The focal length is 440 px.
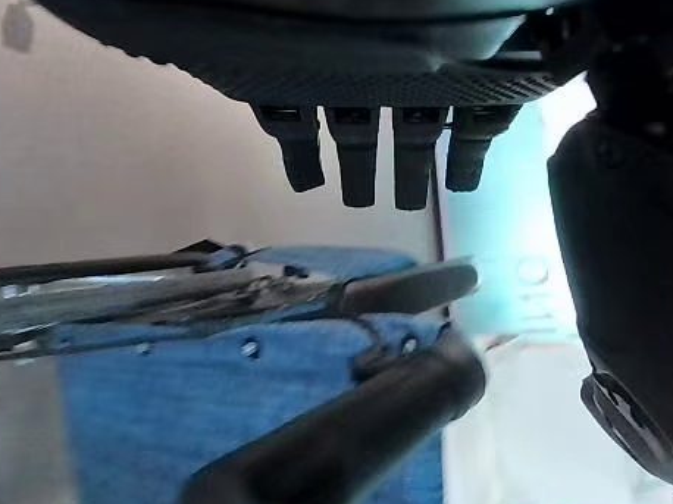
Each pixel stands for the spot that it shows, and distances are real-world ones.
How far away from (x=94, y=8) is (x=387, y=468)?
121mm

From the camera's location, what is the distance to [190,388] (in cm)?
33.4

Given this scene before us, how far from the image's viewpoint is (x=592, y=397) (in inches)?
2.96

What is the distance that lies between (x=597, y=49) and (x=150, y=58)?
0.061 meters

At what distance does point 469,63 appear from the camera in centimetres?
6.5

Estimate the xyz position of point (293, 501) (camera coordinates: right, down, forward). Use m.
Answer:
(-0.009, 0.054, 0.098)

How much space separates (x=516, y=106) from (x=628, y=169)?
0.049m

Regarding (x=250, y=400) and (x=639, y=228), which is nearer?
(x=639, y=228)

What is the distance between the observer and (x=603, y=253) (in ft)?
0.194

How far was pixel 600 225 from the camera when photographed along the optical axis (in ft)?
0.190

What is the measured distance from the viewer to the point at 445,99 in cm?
8.0

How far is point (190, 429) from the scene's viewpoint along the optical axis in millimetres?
333

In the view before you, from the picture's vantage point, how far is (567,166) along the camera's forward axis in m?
0.060

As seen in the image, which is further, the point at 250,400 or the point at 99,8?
the point at 250,400

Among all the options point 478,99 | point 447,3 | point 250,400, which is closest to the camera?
point 447,3

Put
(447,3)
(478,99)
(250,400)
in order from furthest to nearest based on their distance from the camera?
(250,400) > (478,99) > (447,3)

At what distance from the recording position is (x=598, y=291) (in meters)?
0.062

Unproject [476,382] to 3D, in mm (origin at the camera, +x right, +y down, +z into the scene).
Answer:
(64, 60, 196)

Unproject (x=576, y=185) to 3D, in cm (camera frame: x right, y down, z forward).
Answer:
(3.4, -1.0, 5.9)

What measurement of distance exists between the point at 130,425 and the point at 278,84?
0.373 metres

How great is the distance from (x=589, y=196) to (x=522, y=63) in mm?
23

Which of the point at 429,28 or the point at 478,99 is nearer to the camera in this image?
the point at 429,28
